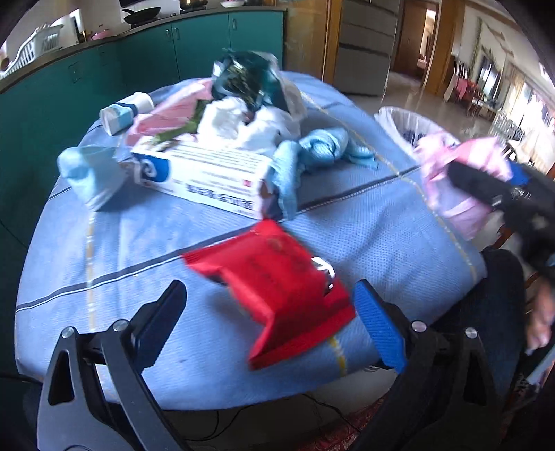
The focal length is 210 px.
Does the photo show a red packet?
Yes.
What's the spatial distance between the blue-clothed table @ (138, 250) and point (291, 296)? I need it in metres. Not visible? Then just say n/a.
Roughly 0.123 metres.
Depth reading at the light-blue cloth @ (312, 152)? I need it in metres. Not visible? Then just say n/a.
Roughly 0.178 metres.
